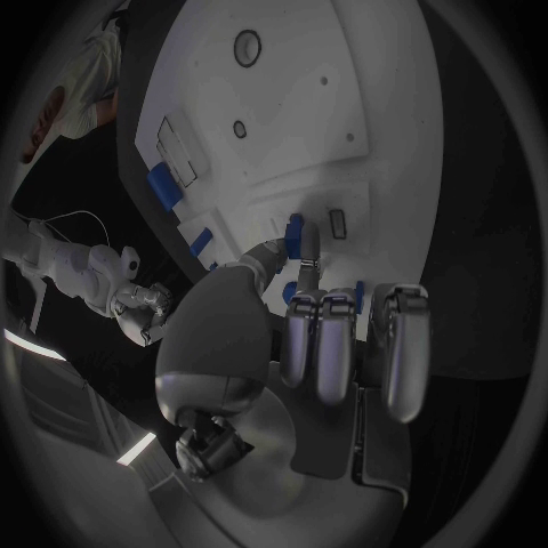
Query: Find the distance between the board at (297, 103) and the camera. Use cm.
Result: It's 7.0 centimeters away.
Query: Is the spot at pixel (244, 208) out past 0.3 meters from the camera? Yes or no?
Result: no
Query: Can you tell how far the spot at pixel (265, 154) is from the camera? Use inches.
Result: Somewhere near 4.0 inches.
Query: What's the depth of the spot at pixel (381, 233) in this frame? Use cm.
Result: 10.4 centimeters.
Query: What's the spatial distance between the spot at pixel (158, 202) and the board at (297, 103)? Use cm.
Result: Estimated: 31.3 centimeters.
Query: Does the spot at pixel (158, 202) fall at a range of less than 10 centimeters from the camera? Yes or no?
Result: no
